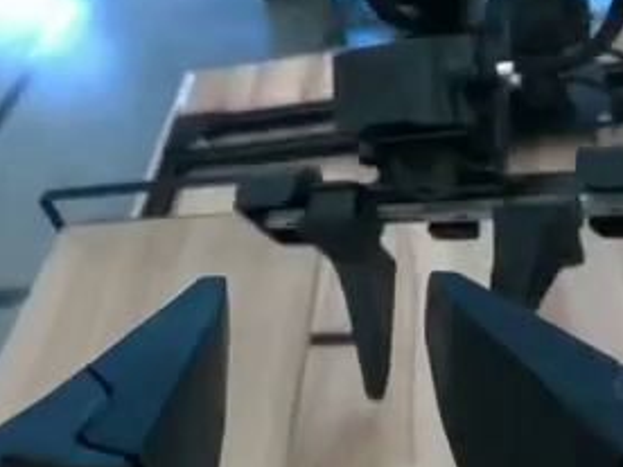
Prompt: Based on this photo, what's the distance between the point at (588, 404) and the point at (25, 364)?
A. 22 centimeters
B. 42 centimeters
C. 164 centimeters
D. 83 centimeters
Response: B

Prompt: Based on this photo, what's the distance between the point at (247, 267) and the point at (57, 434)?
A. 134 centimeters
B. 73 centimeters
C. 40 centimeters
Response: C

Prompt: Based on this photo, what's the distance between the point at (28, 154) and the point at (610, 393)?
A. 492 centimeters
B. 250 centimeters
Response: B

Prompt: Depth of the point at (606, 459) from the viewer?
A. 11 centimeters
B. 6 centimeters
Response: B

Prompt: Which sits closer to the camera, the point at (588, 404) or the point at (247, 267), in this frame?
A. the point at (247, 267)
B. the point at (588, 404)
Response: B

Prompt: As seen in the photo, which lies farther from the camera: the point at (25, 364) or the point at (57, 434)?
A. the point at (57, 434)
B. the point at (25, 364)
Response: B

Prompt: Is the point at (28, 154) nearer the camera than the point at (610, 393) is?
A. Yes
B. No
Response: B

